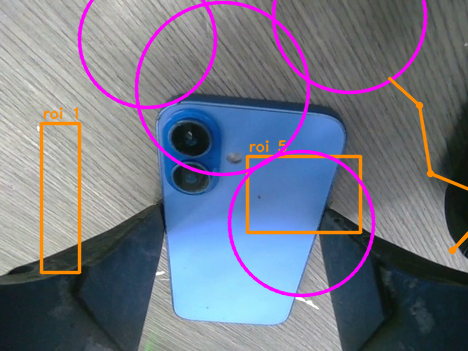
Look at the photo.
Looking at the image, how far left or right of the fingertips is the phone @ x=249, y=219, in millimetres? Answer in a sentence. To line the gripper up with the phone @ x=249, y=219, it needs to move 4mm to the right.
